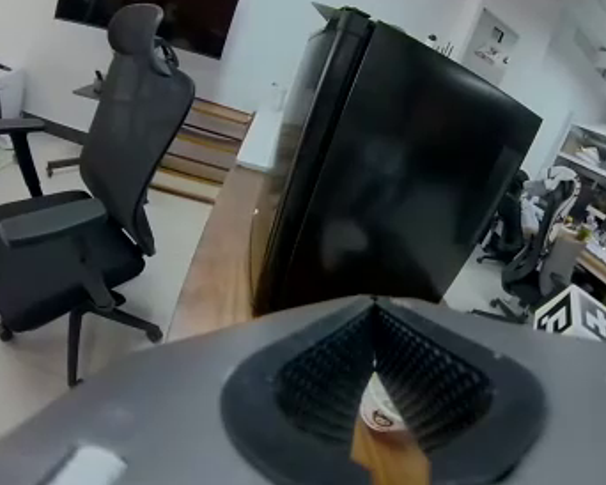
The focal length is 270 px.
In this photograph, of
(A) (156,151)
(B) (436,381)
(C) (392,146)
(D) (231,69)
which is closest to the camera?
(B) (436,381)

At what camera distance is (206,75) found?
162.9 centimetres

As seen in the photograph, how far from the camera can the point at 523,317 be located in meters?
1.454

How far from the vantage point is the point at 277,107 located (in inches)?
68.30

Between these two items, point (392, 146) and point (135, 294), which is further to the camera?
point (135, 294)

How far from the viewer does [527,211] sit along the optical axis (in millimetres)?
1827

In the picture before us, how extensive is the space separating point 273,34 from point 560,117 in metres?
3.181

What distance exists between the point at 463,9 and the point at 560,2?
117.7 cm

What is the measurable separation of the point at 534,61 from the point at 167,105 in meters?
2.827

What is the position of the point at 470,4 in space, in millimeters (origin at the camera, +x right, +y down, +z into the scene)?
(1253, -1824, 1260)

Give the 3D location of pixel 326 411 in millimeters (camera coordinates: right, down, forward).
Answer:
(6, 63, 97)

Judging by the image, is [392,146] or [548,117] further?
[548,117]

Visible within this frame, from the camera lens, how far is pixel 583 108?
184.1 centimetres

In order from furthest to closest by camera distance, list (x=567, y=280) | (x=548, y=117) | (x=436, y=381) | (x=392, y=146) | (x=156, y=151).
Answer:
(x=548, y=117) → (x=567, y=280) → (x=156, y=151) → (x=392, y=146) → (x=436, y=381)

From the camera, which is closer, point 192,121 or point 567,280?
point 567,280

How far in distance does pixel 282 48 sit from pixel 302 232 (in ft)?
5.767

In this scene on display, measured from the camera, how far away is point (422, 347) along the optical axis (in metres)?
0.085

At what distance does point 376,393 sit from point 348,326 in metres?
0.296

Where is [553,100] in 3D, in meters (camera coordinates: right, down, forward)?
(2.646, -1.388, 1.766)

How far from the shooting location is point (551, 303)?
0.211 m

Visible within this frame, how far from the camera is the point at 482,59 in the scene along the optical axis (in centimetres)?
145.3

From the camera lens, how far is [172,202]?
1.797m

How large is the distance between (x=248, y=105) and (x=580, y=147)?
12.452 ft
